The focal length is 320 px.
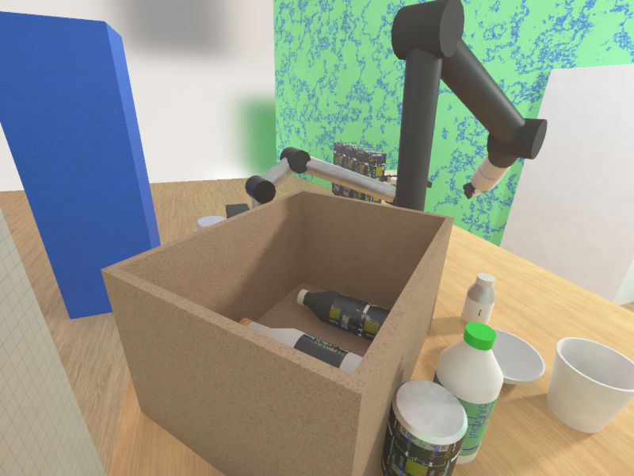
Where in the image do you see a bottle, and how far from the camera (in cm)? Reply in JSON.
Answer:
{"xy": [345, 312], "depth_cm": 55.2}

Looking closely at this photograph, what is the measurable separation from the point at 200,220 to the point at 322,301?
0.321 meters

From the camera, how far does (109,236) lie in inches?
64.03

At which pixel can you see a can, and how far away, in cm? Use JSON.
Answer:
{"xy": [423, 431], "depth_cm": 29.8}

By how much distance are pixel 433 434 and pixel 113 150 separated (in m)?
1.707

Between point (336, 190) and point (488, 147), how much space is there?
4.303 feet

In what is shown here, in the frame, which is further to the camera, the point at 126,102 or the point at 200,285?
the point at 126,102

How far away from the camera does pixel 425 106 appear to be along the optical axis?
0.537 m

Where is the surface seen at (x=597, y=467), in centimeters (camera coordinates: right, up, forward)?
(33.5, -27.5, 37.8)

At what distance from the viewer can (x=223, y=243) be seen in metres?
0.476

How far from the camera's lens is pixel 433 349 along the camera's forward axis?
1.806 ft

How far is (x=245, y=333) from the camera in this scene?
0.254m

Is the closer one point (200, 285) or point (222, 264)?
point (200, 285)

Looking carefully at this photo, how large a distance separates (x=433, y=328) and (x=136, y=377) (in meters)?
0.492

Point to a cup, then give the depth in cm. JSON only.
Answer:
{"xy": [585, 393], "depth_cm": 39.3}

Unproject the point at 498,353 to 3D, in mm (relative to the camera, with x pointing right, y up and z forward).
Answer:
(310, -197, 540)

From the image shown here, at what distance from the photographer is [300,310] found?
0.635 metres

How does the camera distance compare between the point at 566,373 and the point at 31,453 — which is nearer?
the point at 566,373

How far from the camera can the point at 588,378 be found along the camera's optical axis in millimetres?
384

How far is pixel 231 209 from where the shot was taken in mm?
2608
